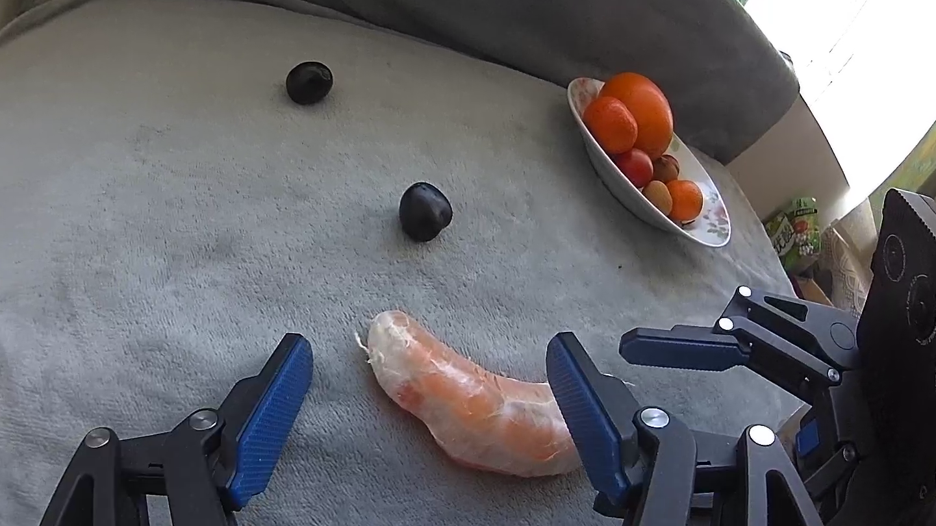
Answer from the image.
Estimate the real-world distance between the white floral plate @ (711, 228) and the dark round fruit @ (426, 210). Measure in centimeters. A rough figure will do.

I get 25 cm.

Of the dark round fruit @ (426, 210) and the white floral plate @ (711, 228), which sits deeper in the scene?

I think the white floral plate.

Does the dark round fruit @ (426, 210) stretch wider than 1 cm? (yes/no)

Yes

